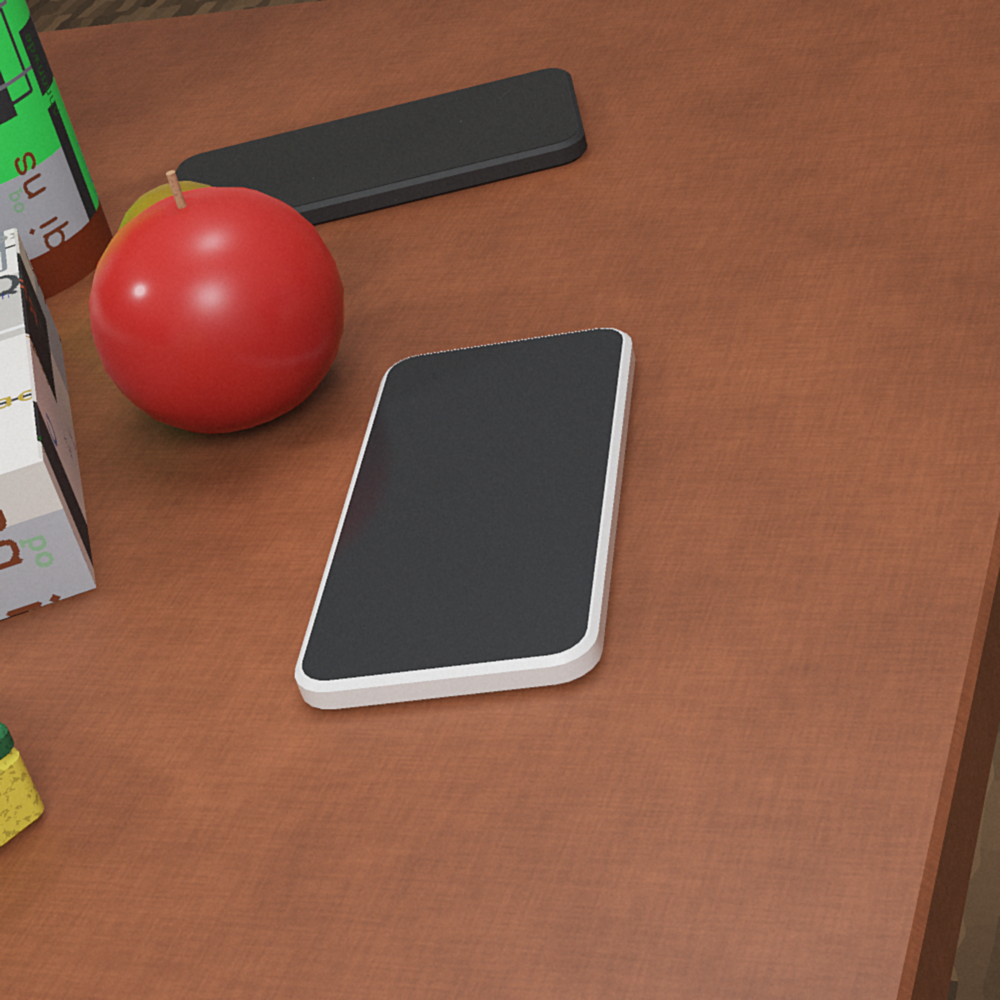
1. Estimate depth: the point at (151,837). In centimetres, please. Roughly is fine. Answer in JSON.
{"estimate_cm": 45}
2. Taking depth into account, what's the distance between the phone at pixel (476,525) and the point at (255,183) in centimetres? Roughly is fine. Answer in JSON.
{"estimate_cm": 25}
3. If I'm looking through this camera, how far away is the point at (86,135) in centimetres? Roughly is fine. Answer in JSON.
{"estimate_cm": 81}
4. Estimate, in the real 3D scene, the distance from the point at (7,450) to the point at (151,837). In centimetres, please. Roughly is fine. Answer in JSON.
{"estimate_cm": 12}
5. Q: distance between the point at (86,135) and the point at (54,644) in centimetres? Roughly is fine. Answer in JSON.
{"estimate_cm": 34}
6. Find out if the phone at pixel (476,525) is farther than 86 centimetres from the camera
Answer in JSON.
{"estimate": false}
